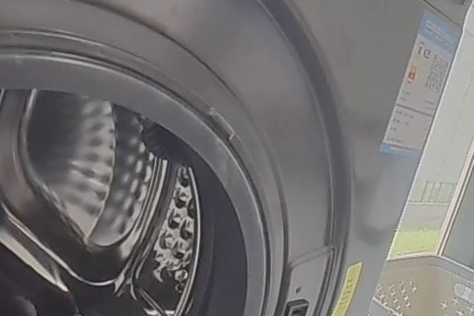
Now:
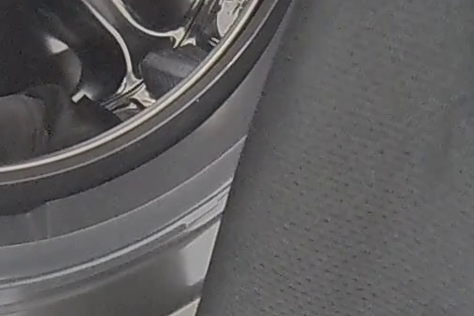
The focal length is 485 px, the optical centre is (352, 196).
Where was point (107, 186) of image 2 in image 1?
out of view
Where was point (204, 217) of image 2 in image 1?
out of view
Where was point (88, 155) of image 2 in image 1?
out of view
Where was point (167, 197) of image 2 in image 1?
out of view
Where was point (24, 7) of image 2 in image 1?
out of view
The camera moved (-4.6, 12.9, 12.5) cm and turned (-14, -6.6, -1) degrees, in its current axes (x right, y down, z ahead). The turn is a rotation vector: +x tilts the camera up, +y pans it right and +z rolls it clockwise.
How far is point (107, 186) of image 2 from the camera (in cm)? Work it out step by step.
In image 1: out of view, so can't triangulate
Depth by eye ≈ 23.6 cm
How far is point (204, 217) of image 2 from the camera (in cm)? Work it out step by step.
In image 1: out of view, so can't triangulate
Depth by eye ≈ 23.7 cm
